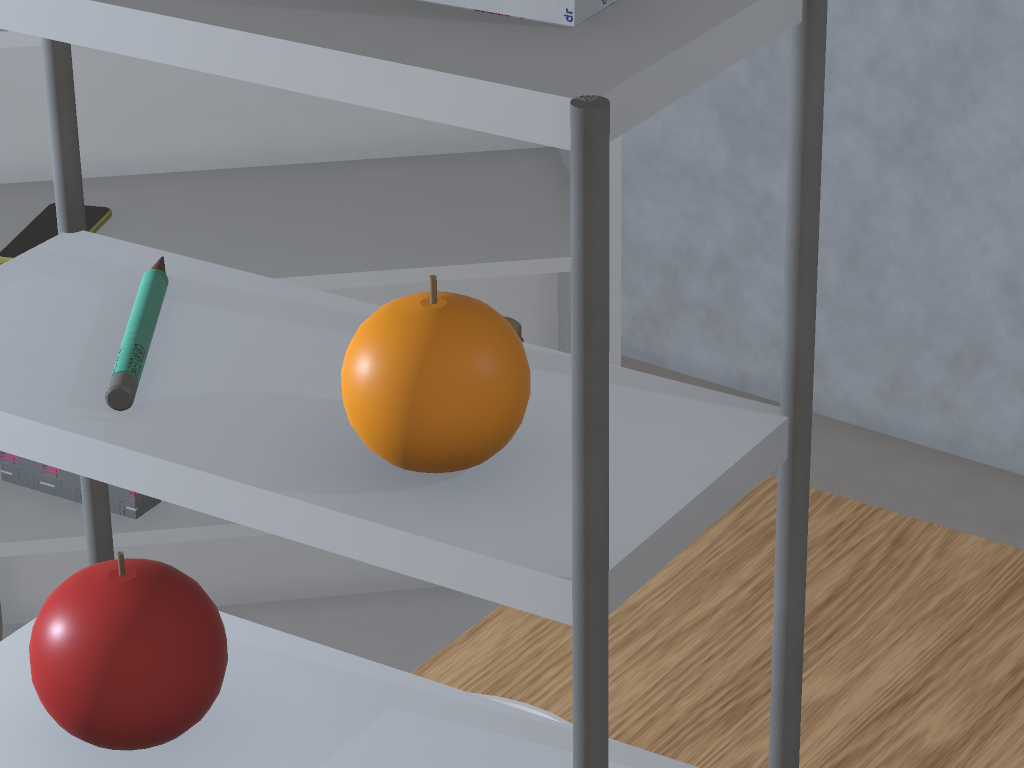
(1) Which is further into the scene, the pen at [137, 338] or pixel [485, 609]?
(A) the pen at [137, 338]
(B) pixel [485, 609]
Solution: B
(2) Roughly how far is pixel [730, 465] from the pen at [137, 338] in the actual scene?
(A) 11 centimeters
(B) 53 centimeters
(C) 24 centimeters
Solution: C
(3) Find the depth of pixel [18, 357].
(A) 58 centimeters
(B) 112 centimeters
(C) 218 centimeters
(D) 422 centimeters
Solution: B
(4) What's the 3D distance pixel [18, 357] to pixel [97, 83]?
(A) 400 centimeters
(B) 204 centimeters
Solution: B
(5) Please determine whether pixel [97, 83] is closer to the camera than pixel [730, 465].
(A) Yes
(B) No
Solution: B
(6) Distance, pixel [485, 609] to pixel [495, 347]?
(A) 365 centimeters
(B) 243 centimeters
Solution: B
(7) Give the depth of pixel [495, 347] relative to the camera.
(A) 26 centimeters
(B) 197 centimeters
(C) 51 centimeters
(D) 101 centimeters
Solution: D
